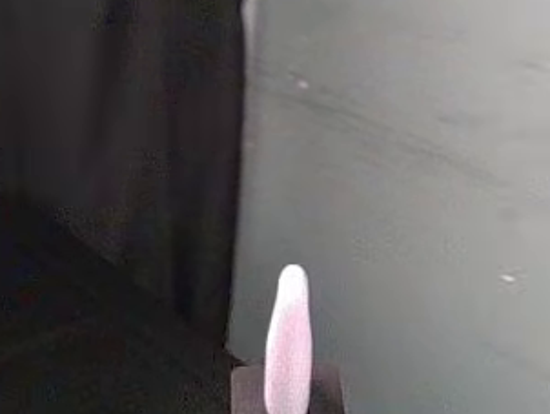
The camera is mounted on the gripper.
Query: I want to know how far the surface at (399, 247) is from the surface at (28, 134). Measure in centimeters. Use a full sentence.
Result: The distance separating the surface at (399, 247) and the surface at (28, 134) is roughly 51.8cm.
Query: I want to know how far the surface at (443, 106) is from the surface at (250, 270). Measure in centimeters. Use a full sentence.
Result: The distance separating the surface at (443, 106) and the surface at (250, 270) is roughly 43.9cm.
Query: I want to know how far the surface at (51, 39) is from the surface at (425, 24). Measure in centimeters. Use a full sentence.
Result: The distance separating the surface at (51, 39) and the surface at (425, 24) is roughly 47.8cm.
